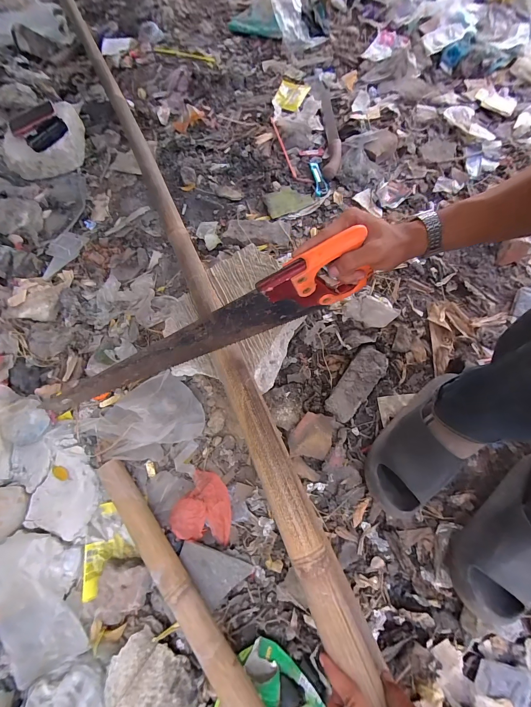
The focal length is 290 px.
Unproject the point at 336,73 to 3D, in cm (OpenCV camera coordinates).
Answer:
(22.8, -90.4, 94.6)

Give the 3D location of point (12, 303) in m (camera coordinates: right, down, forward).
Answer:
(-0.572, -0.113, 0.664)

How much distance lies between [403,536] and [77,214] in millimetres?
1057

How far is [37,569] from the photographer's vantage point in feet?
1.542

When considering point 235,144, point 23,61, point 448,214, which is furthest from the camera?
point 23,61

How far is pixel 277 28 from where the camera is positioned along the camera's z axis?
978 mm

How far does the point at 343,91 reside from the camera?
0.912 meters

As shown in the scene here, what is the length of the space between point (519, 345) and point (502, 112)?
1.006 metres

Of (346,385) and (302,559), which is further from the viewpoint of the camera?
(346,385)

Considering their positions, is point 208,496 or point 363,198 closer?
point 208,496

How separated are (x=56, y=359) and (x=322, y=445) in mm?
611

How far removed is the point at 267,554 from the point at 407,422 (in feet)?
1.127

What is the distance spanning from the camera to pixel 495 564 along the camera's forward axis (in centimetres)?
41.3

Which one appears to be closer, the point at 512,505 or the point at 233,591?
the point at 512,505

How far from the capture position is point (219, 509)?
0.519 metres

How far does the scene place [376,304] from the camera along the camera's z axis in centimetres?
58.0

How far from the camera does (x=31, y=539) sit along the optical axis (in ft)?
1.554

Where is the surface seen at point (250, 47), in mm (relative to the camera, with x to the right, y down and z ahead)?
(-52, -1032, 989)

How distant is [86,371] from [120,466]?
225 mm

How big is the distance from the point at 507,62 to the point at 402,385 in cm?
110.1

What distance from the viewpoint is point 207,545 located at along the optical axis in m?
0.529

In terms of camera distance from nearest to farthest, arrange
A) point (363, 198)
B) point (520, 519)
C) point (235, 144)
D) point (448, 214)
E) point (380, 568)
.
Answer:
1. point (448, 214)
2. point (520, 519)
3. point (380, 568)
4. point (363, 198)
5. point (235, 144)

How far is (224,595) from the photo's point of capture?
0.508 m
